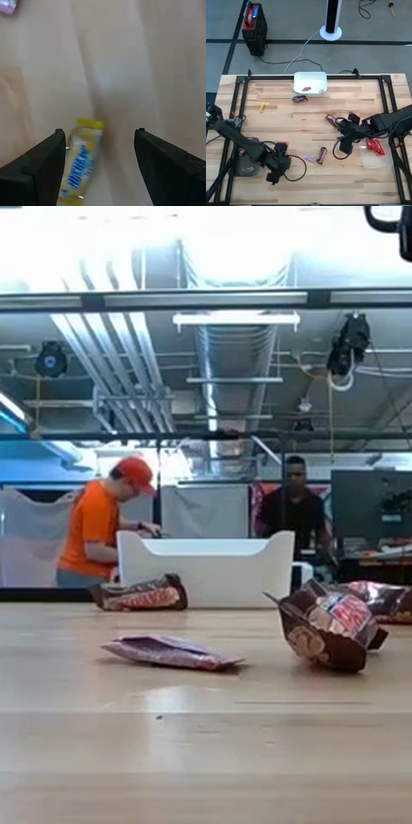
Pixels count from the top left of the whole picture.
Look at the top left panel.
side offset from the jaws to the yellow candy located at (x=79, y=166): 13 mm left.
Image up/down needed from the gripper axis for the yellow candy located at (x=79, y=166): Down.
